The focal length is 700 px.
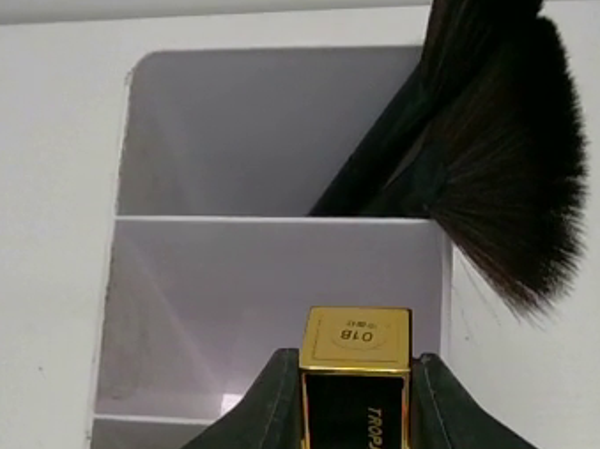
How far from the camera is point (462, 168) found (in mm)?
167

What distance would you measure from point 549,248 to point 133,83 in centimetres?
13.1

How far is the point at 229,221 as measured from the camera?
0.194 metres

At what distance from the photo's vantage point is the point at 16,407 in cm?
30.0

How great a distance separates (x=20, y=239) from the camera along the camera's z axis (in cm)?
36.4

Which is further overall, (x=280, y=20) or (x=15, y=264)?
(x=280, y=20)

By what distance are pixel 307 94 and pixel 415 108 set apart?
3.9 centimetres

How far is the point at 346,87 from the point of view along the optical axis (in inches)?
8.26

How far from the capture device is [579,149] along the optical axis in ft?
0.467

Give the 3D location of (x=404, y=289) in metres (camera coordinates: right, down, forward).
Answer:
(0.031, 0.019, 0.206)

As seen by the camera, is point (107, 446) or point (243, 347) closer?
point (107, 446)

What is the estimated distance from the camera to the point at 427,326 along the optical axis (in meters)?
0.216

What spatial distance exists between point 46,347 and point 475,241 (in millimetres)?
227

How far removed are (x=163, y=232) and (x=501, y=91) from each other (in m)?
0.101

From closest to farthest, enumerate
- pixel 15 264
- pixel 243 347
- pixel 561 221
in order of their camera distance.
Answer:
1. pixel 561 221
2. pixel 243 347
3. pixel 15 264

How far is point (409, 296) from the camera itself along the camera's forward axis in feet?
0.682

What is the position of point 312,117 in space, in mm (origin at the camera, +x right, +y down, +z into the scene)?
(4, -33, 221)

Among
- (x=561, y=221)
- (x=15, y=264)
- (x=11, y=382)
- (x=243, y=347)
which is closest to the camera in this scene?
(x=561, y=221)

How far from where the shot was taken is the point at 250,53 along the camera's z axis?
0.208m

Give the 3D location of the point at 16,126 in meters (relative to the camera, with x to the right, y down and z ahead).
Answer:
(-0.161, -0.056, 0.422)

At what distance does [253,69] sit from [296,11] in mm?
262

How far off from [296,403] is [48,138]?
33.5 centimetres

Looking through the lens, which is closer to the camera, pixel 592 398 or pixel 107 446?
pixel 107 446
